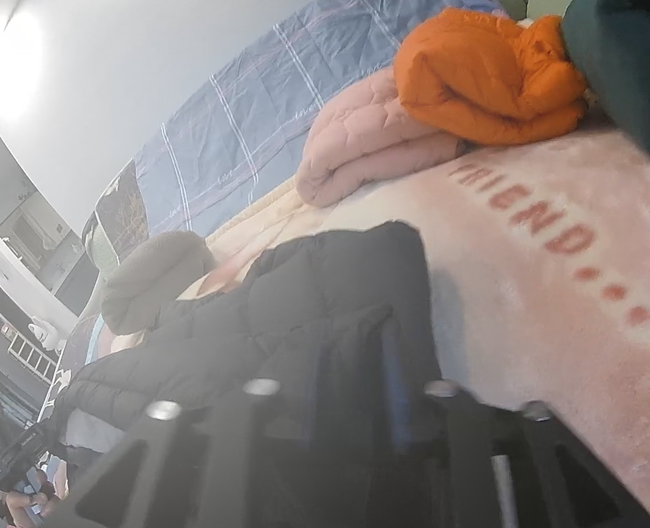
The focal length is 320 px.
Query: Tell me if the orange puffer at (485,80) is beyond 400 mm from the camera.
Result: Nope.
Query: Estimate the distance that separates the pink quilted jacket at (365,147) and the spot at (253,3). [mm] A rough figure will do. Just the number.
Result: 1065
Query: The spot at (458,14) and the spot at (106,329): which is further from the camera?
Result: spot at (106,329)
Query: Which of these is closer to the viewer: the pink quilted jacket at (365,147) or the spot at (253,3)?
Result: pink quilted jacket at (365,147)
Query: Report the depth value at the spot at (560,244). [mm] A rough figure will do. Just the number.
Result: 156
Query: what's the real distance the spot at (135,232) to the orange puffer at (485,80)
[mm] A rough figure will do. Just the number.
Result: 1443
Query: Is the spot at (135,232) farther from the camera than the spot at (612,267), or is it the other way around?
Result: spot at (135,232)
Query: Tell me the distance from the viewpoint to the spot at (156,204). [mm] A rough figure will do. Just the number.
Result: 1158
